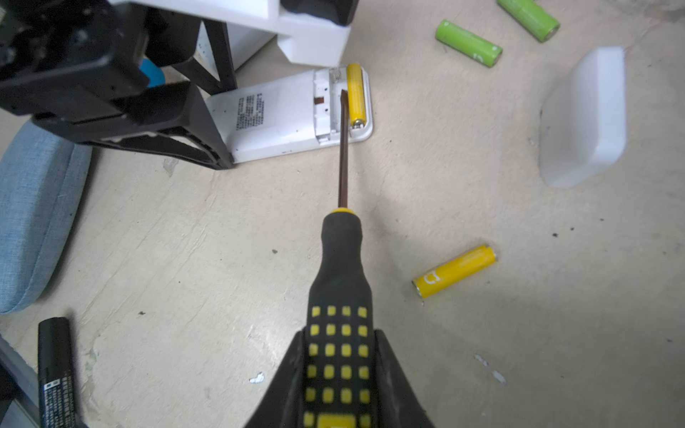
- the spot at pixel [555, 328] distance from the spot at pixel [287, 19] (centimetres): 17.6
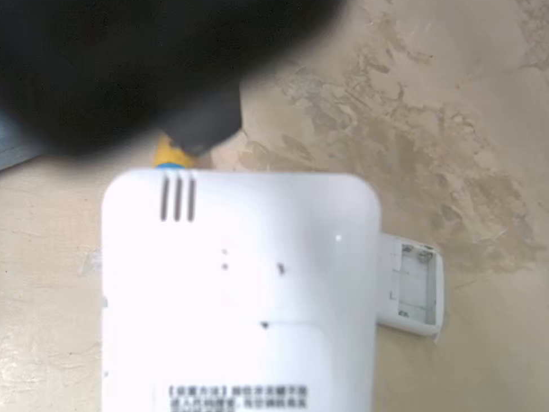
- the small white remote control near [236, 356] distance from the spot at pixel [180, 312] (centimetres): 1.2
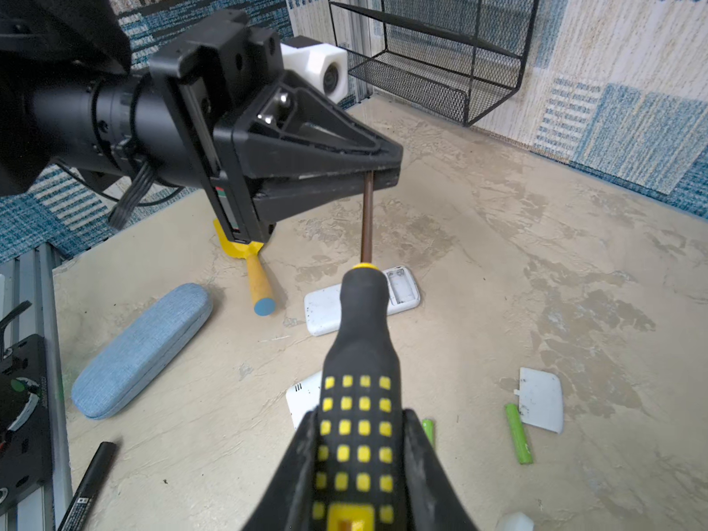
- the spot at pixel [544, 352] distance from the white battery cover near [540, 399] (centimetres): 4.9
